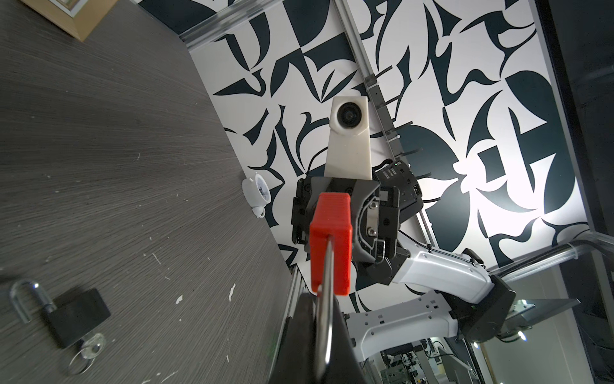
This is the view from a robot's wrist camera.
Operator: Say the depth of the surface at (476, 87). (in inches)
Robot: 25.0 in
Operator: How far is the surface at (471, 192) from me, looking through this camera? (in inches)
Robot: 26.7 in
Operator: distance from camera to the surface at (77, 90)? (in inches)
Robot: 9.9 in
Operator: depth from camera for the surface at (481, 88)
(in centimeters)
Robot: 63.4 cm
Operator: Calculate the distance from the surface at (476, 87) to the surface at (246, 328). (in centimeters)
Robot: 82.2 cm
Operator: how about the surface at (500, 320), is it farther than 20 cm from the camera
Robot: yep
